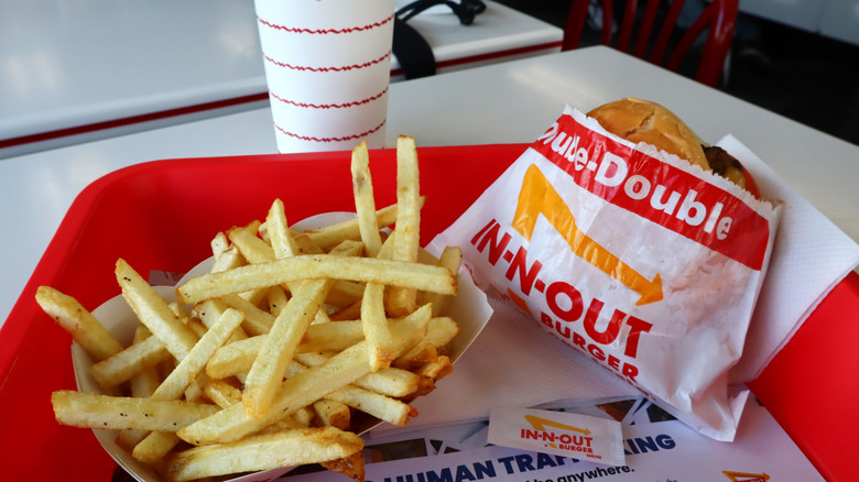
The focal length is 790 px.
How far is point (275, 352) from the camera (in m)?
0.301
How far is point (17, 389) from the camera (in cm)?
31.1
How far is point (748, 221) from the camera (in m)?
0.359
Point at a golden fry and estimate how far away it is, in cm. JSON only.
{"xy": [317, 272], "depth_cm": 32.6}
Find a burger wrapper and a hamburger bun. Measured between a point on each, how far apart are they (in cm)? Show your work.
Burger wrapper: pixel (628, 262), depth: about 36.4 cm
Hamburger bun: pixel (667, 137), depth: about 37.9 cm
Gap across the image: about 6.4 cm
Depth gap = 37.9 - 36.4 = 1.5 cm
Straight-line distance = sqrt(gap across the image^2 + depth gap^2) = sqrt(6.4^2 + 1.5^2) = 6.6 cm
